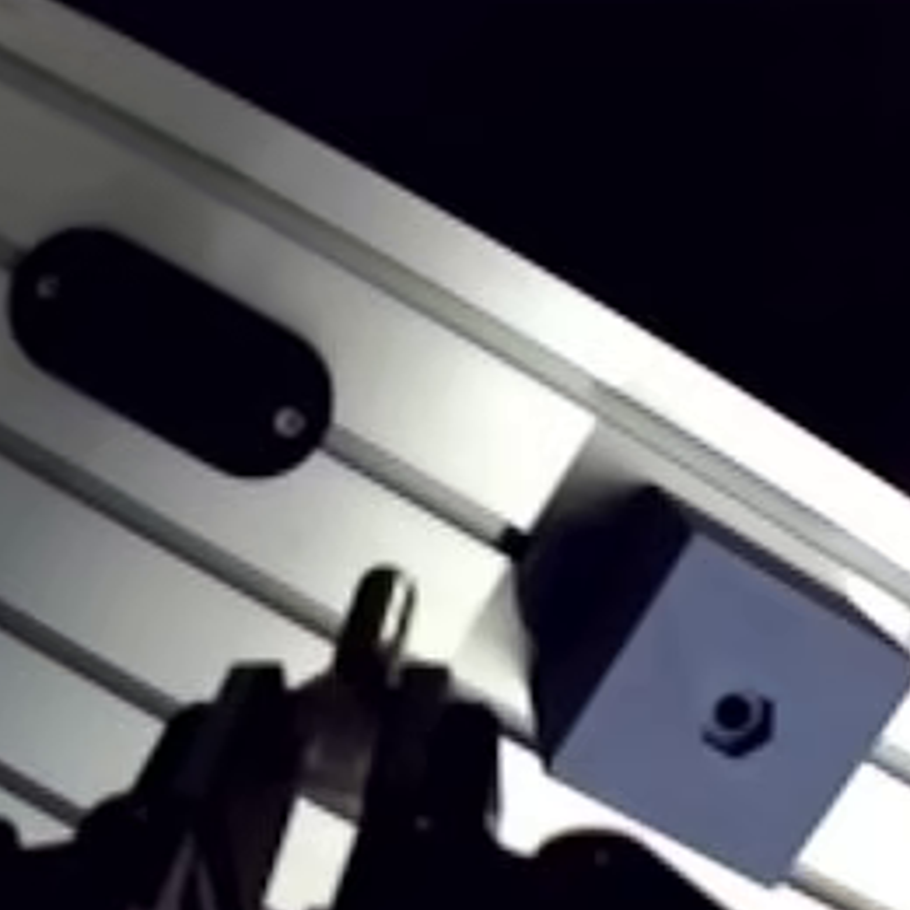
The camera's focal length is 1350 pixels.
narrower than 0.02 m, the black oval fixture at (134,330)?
Nope
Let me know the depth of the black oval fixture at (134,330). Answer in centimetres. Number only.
36.2
